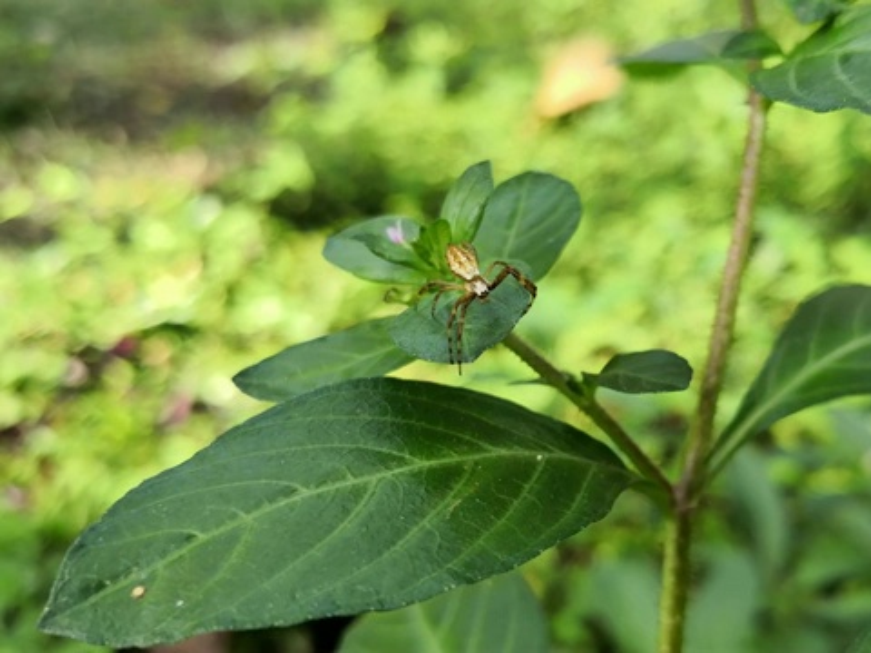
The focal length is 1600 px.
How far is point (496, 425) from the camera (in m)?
0.224
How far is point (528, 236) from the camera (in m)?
0.243
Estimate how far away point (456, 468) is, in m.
0.216
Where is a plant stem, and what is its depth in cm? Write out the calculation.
Location: (588, 410)
Edges: (508, 334), (672, 488)
Span in pixels = sqrt((672 - 508)^2 + (488 - 334)^2) = 225 px
True span: about 3.3 cm
Depth = focal length * true span / span in pixels = 1600 * 3.3 / 225 = 23.5 cm
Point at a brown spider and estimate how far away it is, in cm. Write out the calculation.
Location: (470, 292)
Edges: (449, 358), (496, 262)
Span in pixels = sqrt((496 - 449)^2 + (358 - 262)^2) = 107 px
True span: about 1.5 cm
Depth = focal length * true span / span in pixels = 1600 * 1.5 / 107 = 22.4 cm
